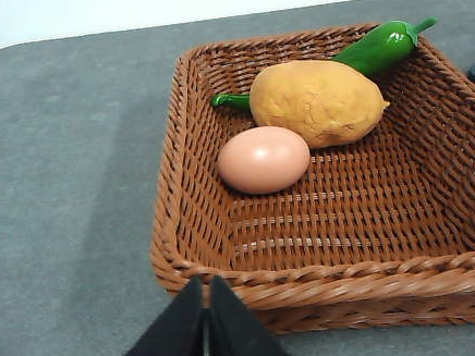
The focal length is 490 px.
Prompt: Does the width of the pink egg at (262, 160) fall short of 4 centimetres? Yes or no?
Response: no

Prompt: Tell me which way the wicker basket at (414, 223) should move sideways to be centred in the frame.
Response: left

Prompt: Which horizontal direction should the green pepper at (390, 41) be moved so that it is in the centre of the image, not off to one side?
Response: left

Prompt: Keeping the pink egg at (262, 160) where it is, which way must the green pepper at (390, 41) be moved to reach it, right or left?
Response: left

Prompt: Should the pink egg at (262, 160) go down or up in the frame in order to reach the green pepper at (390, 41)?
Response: up

